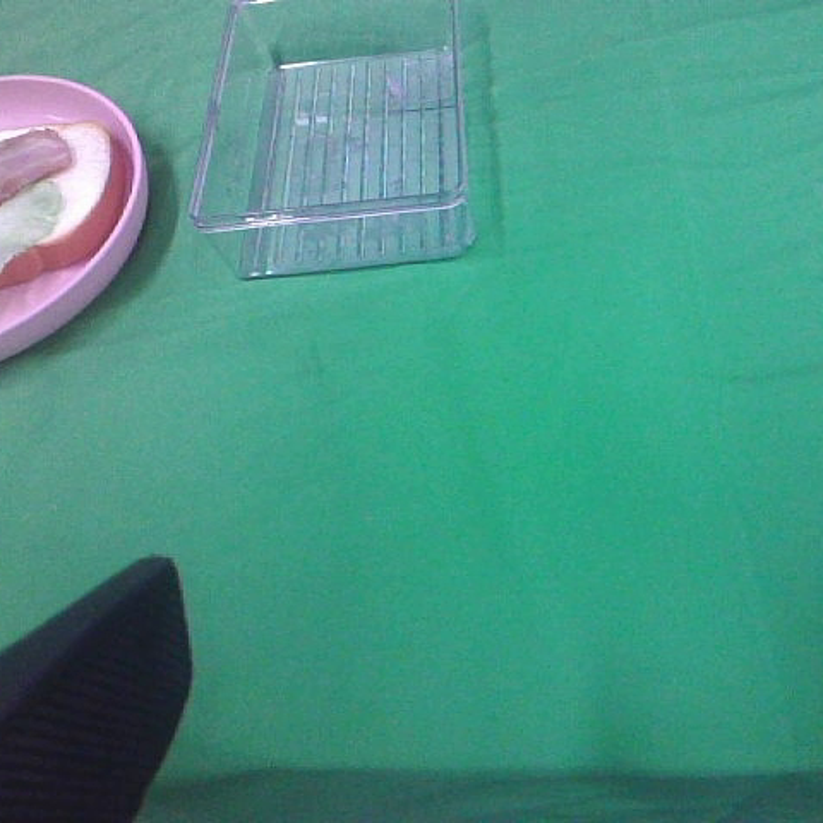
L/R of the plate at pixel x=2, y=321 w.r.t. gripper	left
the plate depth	0.426 m
